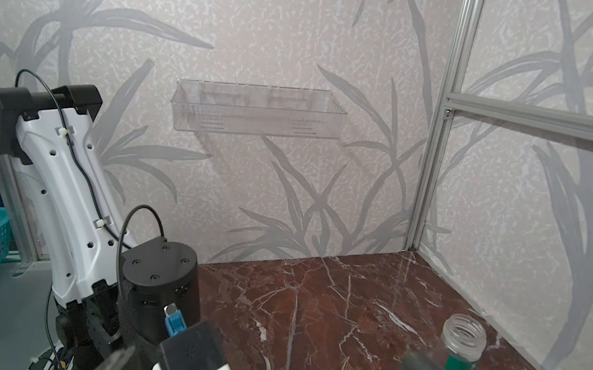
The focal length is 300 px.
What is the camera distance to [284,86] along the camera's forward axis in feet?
2.298

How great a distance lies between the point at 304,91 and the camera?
710 millimetres

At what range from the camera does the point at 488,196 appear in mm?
702

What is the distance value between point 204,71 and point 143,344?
0.562m

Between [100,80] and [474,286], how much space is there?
94.7cm

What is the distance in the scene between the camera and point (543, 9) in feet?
1.962

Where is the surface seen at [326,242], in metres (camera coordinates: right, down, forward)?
(0.083, 0.157, 0.878)

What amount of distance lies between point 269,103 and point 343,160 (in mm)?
241

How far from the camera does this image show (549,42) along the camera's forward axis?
0.588 m

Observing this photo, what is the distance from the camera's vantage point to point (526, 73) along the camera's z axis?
0.625 metres

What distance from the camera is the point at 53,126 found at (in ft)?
0.964

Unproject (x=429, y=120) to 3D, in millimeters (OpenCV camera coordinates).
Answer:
(337, -153, 813)

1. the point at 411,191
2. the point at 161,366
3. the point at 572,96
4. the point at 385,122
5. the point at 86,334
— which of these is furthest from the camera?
the point at 411,191

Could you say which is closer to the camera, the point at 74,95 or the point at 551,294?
the point at 74,95

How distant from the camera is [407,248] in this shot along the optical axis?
3.036 feet

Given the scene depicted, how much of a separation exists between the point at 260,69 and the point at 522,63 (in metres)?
0.519

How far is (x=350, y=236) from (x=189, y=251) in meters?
0.687

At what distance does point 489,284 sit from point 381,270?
22.4cm

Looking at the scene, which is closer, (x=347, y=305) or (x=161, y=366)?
(x=161, y=366)

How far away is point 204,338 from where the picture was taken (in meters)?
0.155

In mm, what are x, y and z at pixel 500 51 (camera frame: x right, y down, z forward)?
(419, -257, 673)

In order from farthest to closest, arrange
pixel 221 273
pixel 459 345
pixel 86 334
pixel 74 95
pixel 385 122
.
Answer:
pixel 385 122, pixel 221 273, pixel 86 334, pixel 459 345, pixel 74 95

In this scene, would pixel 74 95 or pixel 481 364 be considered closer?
pixel 74 95
